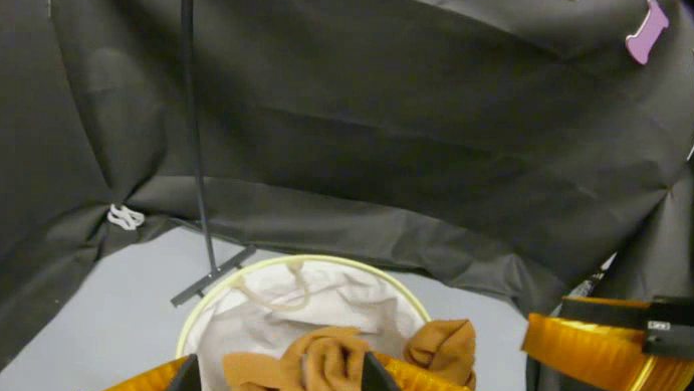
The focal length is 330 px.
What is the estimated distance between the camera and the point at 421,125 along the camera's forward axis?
64.7 centimetres

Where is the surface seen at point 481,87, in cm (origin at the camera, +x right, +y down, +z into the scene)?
(27.2, -24.1, 56.5)

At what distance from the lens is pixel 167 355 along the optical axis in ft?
2.118

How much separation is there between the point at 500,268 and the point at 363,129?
73.5 cm

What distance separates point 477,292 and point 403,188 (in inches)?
22.94

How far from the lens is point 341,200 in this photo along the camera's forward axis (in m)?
0.859

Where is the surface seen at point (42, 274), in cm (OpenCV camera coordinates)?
(-91.7, 25.6, 62.0)

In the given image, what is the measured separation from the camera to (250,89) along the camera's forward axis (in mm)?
606

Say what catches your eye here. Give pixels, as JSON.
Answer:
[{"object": "laundry hamper", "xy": [288, 267]}, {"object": "stand pole", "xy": [189, 56]}]

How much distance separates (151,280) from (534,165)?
1.104 m

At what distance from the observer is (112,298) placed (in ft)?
2.350

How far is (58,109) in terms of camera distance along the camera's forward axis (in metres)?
0.509

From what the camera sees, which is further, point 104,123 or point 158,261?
point 158,261

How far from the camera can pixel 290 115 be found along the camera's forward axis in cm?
65.2

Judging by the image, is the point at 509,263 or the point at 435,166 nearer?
the point at 435,166

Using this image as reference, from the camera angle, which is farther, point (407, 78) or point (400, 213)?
point (400, 213)

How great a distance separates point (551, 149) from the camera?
63.0 centimetres

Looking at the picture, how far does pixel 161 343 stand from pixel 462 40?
1.052 metres
